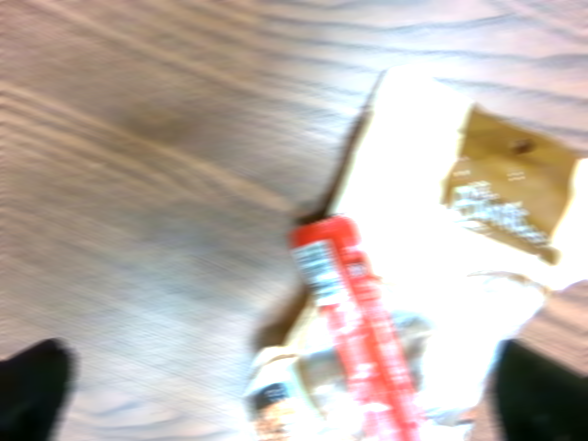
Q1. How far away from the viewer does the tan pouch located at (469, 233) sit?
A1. Roughly 19.7 centimetres.

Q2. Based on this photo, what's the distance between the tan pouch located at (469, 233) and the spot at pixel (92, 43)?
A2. approx 20.5 centimetres

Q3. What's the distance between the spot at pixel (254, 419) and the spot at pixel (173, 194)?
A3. Close to 12.8 centimetres.

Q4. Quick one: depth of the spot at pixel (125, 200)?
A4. Roughly 21.0 centimetres.

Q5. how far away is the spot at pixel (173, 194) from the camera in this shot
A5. Its depth is about 21.1 centimetres.

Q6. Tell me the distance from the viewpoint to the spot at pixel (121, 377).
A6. Somewhere near 24.3 centimetres.

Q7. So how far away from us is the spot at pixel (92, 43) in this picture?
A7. Maybe 18.8 centimetres.

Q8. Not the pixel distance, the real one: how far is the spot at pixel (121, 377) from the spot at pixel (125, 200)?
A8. Roughly 11.6 centimetres in a straight line.

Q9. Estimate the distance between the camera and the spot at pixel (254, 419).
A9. Roughly 21.1 centimetres.

